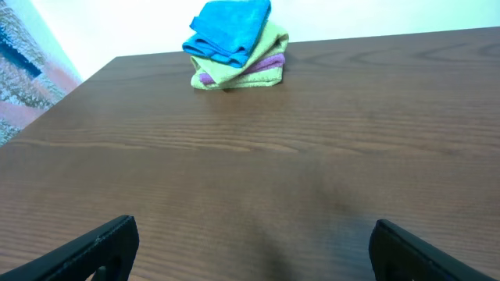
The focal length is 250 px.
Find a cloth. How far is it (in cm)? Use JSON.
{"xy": [228, 24], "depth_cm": 43.1}
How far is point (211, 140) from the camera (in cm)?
36.4
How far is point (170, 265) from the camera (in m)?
0.238
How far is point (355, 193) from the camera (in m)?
0.264
